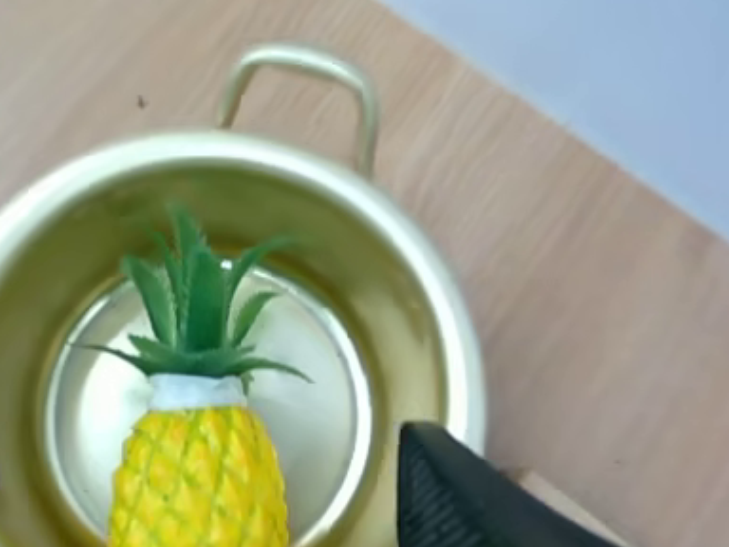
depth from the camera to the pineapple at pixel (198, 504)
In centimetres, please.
Roughly 21.2 cm from the viewpoint.
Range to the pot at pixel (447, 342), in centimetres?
That's 22.8 cm.
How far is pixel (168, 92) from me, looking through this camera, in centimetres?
It's roughly 31.5 cm from the lens.
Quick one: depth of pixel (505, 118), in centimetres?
It's about 34.3 cm away.
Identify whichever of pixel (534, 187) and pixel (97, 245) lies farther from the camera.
Pixel (534, 187) is more distant.
